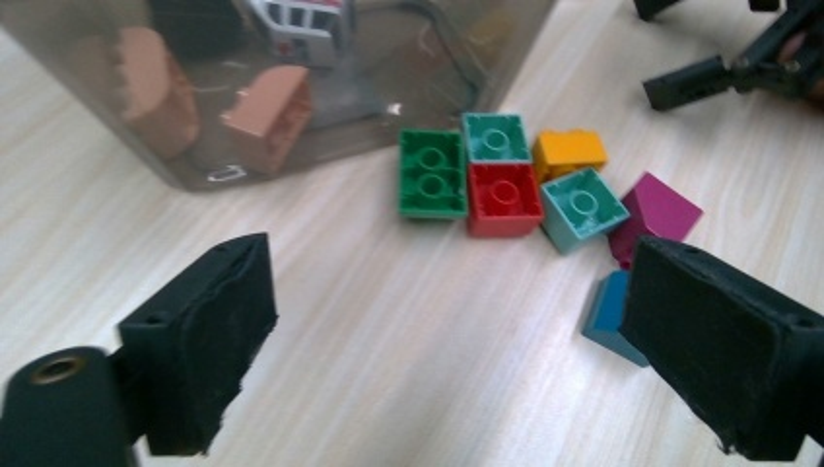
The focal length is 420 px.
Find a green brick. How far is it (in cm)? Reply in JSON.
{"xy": [434, 174], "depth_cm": 20.9}
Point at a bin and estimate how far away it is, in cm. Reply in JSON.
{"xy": [175, 37], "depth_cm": 13.1}
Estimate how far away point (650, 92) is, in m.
0.257
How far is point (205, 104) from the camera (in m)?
0.161
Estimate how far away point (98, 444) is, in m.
0.047
